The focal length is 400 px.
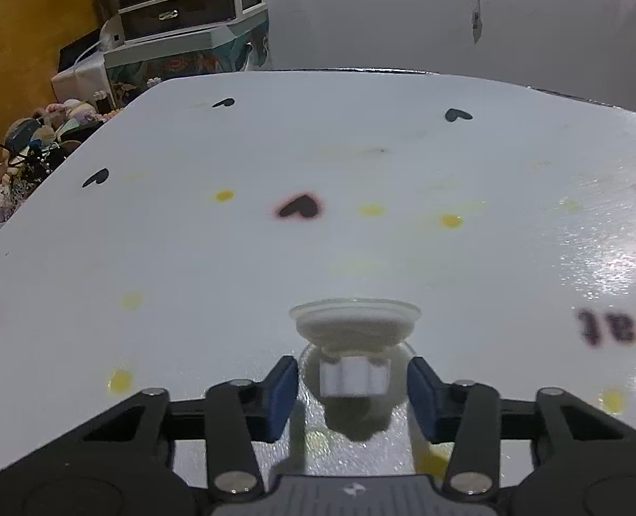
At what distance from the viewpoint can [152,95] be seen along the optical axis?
482 mm

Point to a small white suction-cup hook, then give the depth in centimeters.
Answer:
[354,354], 15.1 centimeters

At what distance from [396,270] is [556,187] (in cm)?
16.0

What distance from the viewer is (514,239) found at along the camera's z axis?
0.232 meters

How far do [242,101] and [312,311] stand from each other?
345mm

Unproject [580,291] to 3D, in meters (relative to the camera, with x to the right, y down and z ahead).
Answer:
(0.153, 0.019, 0.198)

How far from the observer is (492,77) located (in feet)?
2.988

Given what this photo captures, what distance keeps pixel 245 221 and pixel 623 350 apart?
248 millimetres

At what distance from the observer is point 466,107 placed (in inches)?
14.45

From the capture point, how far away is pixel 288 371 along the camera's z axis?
12.7 cm

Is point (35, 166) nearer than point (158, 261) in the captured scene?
No

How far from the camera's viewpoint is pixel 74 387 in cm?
18.6

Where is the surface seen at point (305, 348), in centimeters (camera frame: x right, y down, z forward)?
(-0.7, 4.4, 19.3)

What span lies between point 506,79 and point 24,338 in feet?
3.643

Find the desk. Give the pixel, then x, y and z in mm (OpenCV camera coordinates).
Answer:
[194,258], at (-79, 0, 247)

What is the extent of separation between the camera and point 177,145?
1.183ft

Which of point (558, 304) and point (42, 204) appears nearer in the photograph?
point (558, 304)

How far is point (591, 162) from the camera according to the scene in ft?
0.956

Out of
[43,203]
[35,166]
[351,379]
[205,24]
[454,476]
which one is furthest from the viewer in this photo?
[205,24]
